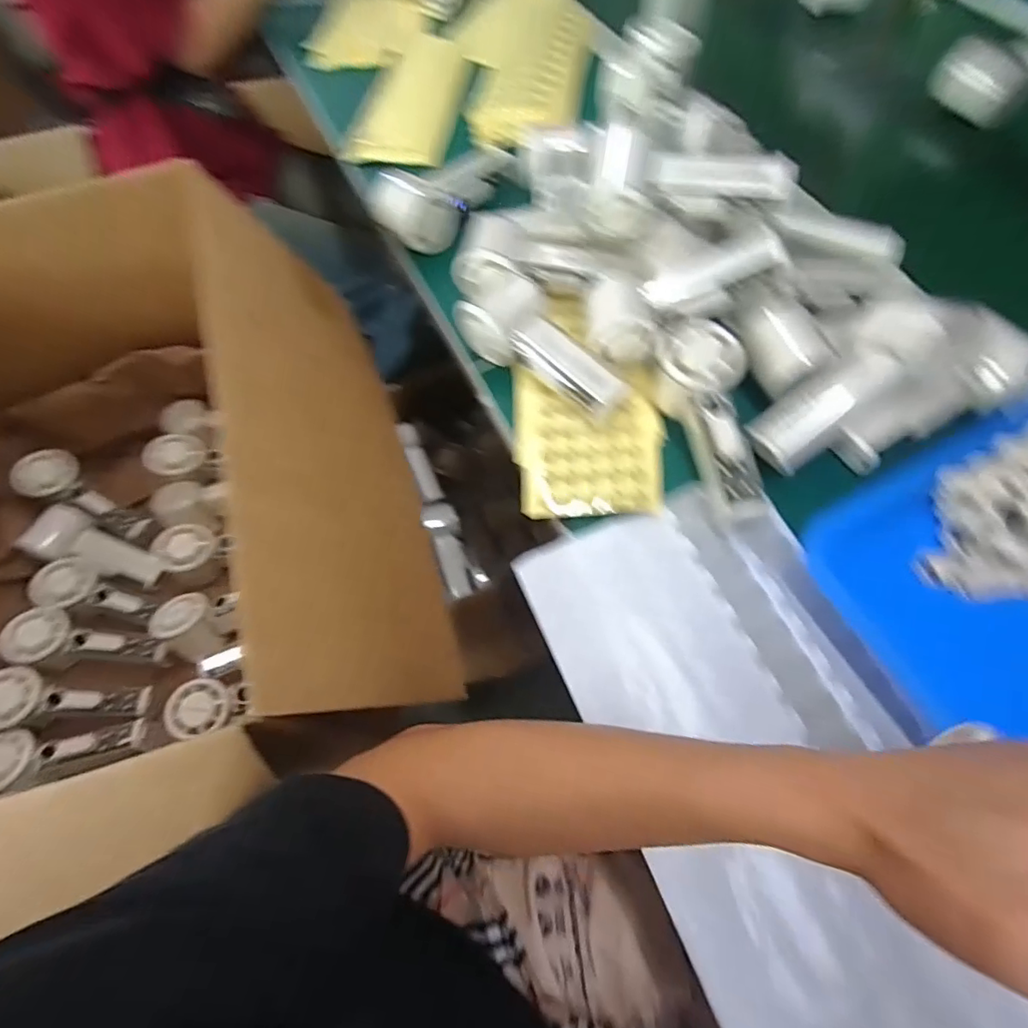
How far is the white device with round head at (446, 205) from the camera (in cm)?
54.4
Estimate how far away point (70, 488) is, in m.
0.629
